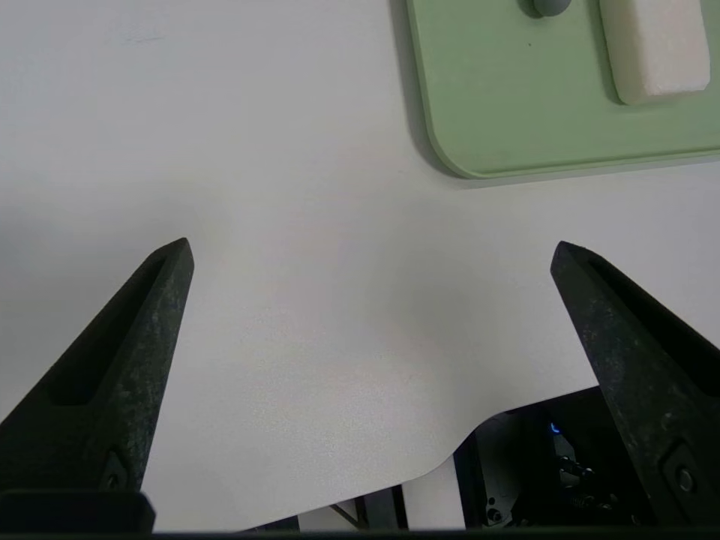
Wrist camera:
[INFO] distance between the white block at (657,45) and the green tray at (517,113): 101 millimeters.
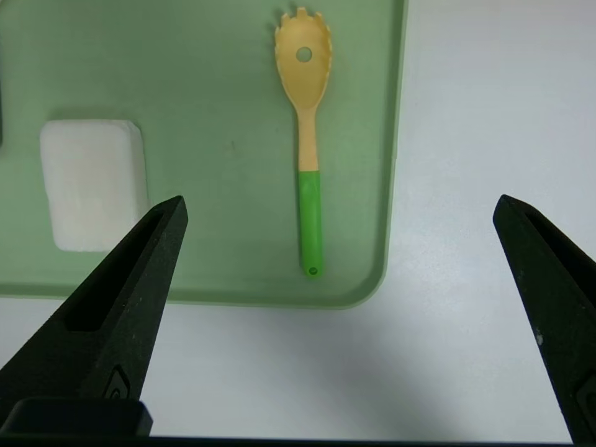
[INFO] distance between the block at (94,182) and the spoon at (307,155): 139 millimeters.
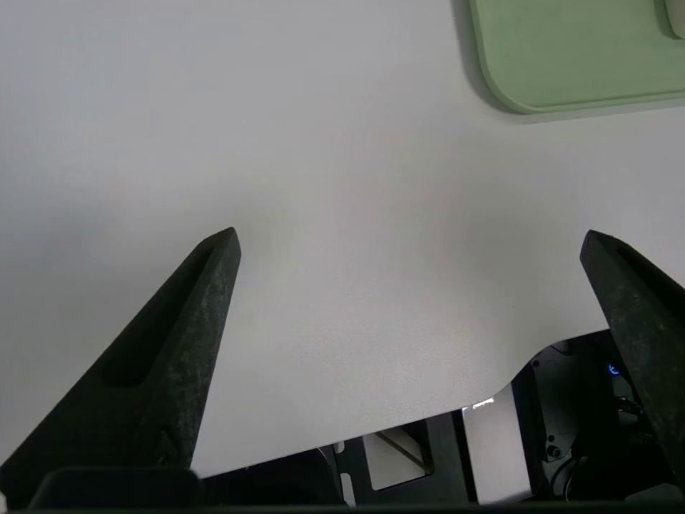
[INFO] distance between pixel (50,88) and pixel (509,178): 256 millimeters.
